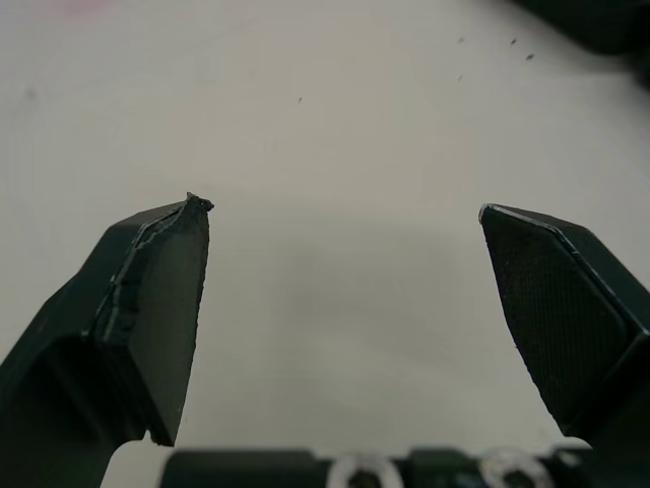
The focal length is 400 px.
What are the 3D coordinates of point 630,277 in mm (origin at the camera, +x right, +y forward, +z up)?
(48, 62, -5)

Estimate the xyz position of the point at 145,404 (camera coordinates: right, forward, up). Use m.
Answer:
(-0.029, 0.062, -0.025)

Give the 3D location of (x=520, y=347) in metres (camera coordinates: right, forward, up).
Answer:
(0.041, 0.083, -0.022)

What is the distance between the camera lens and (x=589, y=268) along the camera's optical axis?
64 mm

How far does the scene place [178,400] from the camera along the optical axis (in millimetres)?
71

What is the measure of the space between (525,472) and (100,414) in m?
0.063

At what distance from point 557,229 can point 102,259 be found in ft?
0.260

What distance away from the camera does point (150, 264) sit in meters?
0.063

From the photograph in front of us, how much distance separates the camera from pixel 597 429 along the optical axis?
0.208 feet

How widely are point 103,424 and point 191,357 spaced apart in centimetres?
2.1

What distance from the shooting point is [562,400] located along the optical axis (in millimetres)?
69

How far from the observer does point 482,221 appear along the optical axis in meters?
0.100

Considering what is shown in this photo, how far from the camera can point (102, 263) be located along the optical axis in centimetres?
6.3

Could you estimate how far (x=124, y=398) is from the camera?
6.0 cm

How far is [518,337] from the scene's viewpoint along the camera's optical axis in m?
0.083
